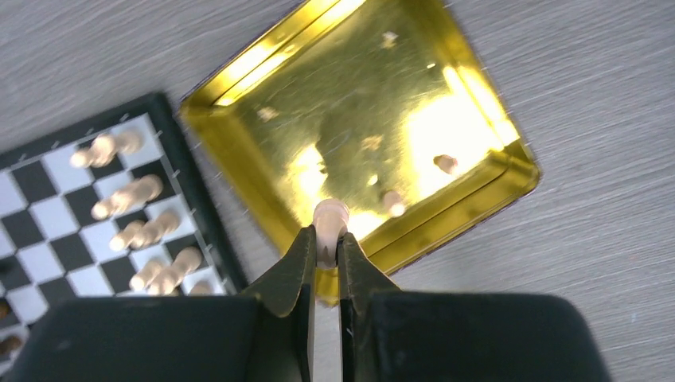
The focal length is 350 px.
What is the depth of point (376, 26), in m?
0.238
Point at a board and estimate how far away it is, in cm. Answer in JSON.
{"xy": [62, 266], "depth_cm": 29.0}
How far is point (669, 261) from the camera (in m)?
0.268
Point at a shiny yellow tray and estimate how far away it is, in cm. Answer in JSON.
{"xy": [355, 95], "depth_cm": 25.1}
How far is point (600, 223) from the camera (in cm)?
26.4
